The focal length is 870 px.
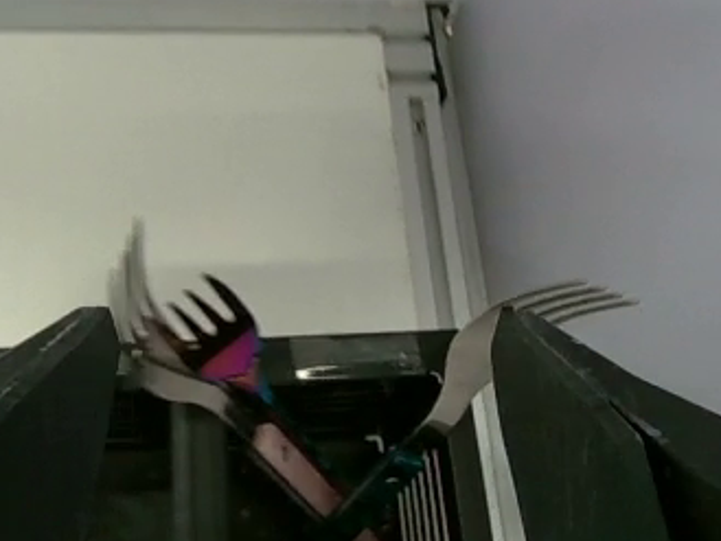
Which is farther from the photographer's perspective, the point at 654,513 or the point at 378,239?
the point at 378,239

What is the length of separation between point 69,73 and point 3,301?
0.14 m

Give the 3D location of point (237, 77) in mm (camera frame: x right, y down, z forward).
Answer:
(-71, -111, 489)

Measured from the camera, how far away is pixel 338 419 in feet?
1.15

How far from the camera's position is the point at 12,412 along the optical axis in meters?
0.10

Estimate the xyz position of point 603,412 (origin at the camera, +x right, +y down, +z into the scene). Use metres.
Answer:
(0.026, 0.015, 0.097)

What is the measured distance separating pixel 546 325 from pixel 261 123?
370mm

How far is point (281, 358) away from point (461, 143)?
265mm

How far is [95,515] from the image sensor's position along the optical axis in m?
0.37

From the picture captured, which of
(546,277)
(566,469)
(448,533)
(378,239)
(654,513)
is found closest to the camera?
(654,513)

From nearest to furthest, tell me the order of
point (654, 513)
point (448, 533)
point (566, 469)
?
point (654, 513), point (566, 469), point (448, 533)

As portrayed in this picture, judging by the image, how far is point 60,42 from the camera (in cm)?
47.7

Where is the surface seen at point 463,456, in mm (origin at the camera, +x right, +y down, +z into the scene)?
(34, 62, 299)

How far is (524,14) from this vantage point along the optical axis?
450 millimetres

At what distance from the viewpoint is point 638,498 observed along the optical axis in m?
0.09

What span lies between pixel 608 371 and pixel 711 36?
23.3 cm

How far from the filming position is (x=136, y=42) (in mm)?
485

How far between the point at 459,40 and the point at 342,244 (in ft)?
0.54

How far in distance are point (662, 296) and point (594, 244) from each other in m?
0.06

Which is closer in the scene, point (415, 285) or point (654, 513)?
point (654, 513)

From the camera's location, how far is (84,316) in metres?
0.14

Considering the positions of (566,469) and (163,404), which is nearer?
(566,469)

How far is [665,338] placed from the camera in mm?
344
